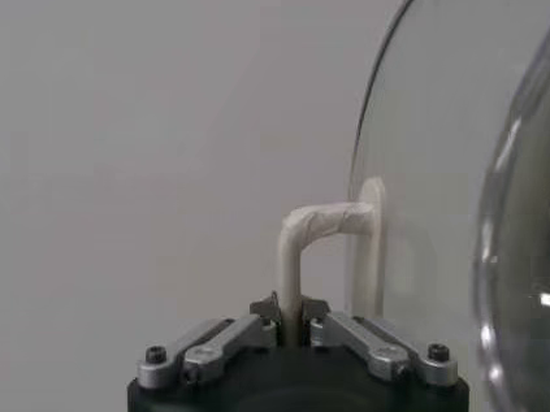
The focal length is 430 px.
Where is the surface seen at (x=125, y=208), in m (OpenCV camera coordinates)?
(-0.171, 0.003, 0.482)

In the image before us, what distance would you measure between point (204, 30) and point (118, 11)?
0.102 meters

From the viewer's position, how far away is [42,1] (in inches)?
19.19

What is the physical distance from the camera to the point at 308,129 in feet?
1.578

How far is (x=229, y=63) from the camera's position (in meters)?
0.479

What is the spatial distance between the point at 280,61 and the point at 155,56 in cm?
14.1

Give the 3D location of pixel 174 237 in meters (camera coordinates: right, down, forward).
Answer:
(-0.114, 0.035, 0.482)

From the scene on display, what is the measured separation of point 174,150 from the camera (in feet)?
1.576

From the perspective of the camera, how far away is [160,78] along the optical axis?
479 millimetres

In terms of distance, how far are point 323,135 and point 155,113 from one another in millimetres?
191

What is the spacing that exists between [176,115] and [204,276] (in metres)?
0.185

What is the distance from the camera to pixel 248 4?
479mm

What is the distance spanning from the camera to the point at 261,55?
0.479 meters

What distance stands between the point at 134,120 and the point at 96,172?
0.074 m

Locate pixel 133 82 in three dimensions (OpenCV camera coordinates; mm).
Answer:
(-162, -140, 480)

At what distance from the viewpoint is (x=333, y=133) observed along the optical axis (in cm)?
48.1

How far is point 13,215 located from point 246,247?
0.910 feet

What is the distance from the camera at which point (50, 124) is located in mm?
486
